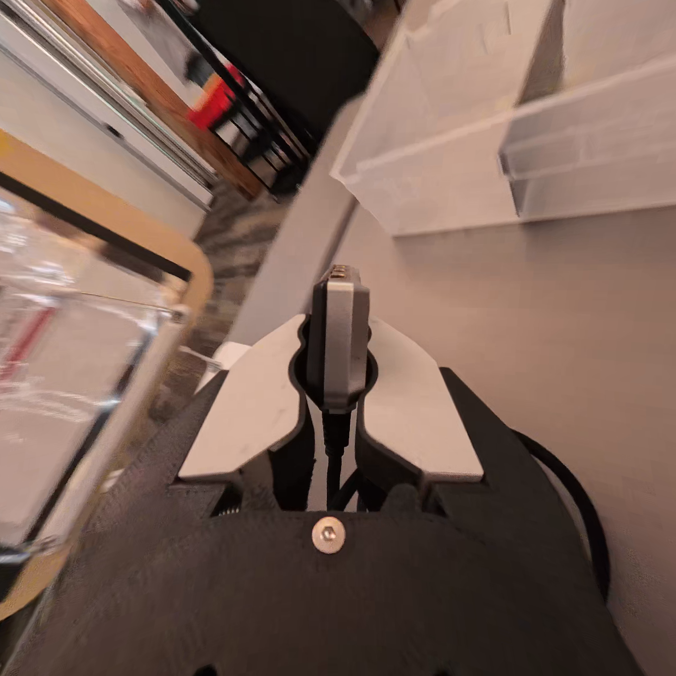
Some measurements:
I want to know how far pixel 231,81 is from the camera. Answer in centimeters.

143 centimeters

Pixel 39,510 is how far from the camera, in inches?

8 inches

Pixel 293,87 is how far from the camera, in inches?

27 inches

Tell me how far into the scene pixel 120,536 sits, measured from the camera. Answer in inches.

2 inches

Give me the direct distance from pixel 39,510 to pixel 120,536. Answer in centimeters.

26 centimeters

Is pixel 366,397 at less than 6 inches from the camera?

yes

